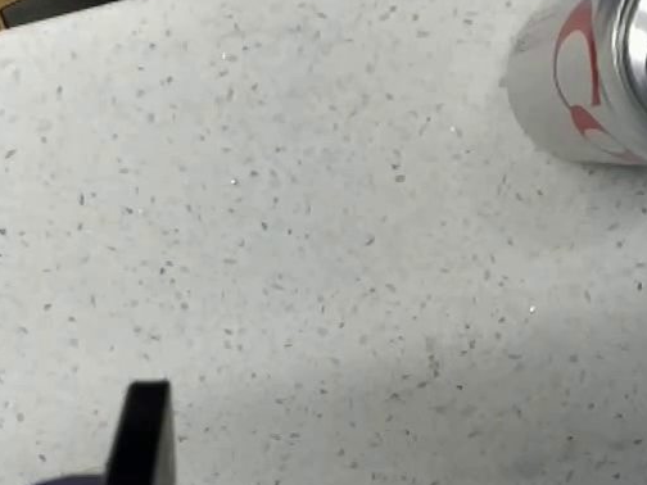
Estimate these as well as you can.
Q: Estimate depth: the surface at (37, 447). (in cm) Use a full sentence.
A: The surface at (37, 447) lies at roughly 33cm from the camera.
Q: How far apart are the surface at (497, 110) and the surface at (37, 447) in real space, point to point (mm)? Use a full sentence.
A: The distance of the surface at (497, 110) from the surface at (37, 447) is about 199mm.
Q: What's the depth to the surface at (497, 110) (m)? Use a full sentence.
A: The surface at (497, 110) lies at roughly 0.32m from the camera.
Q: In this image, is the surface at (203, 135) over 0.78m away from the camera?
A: No
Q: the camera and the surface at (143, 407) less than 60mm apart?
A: No
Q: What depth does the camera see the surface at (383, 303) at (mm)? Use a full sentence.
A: From the lens, the surface at (383, 303) is about 327mm away.
